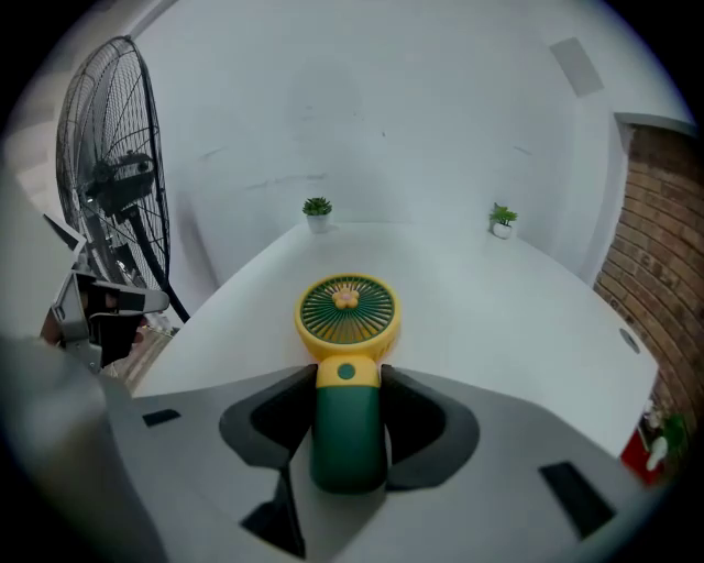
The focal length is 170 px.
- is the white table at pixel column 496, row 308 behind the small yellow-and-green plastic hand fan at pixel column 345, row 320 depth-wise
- Yep.
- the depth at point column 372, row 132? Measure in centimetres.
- Roughly 34.2 cm.
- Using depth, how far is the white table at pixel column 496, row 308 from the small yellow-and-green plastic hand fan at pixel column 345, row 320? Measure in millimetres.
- Roughly 188 mm.
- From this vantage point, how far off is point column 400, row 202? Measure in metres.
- Roughly 0.440 m.
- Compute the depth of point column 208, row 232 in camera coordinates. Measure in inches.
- Roughly 19.9 in.
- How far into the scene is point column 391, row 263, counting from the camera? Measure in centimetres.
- Roughly 26.4 cm.
